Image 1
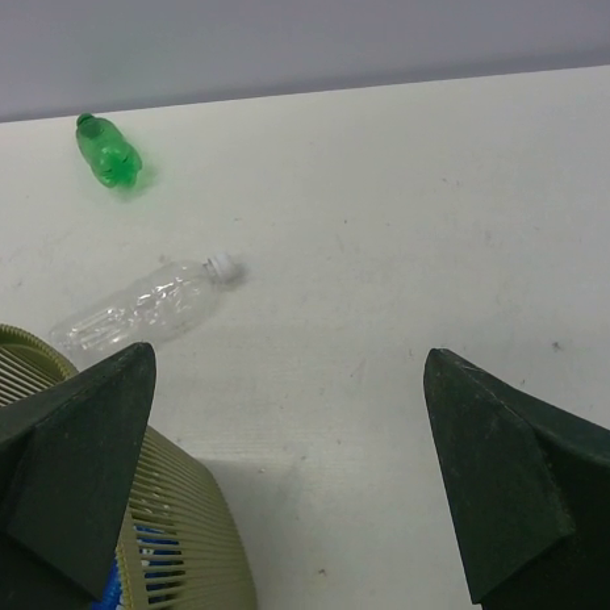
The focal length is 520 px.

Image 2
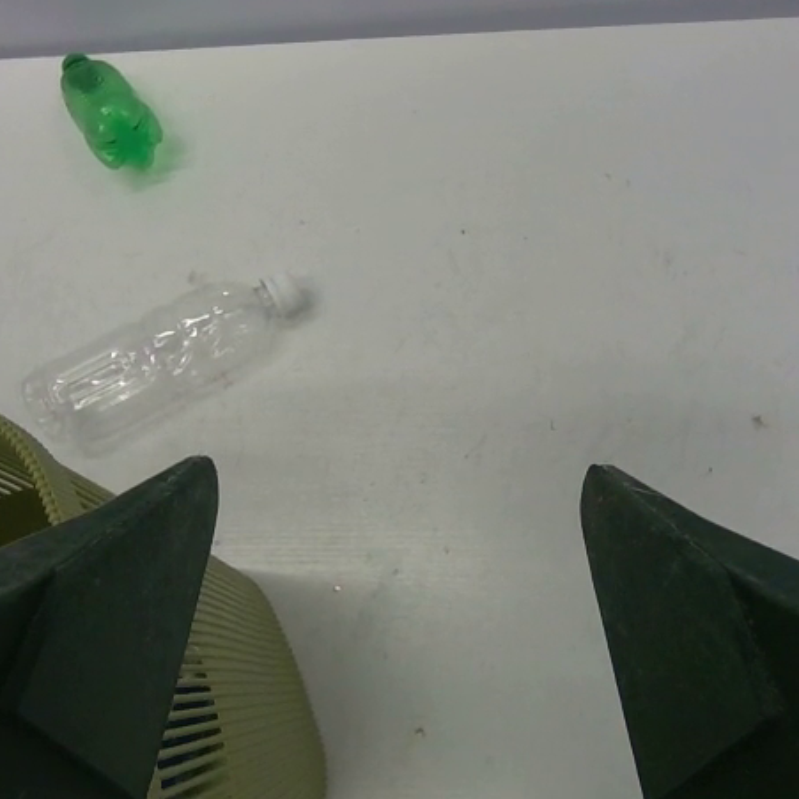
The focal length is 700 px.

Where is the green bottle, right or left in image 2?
left
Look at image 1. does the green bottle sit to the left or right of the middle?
left
